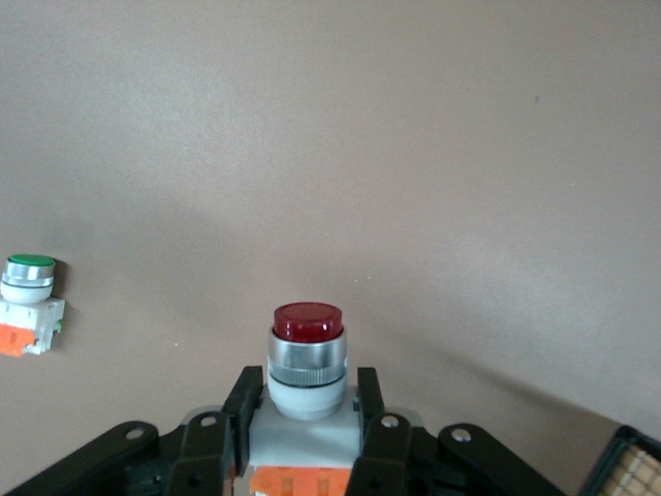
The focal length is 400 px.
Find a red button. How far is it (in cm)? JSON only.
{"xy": [306, 320], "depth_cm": 13.3}
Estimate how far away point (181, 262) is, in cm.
28.3
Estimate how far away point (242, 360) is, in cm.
29.4
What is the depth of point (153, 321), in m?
0.287
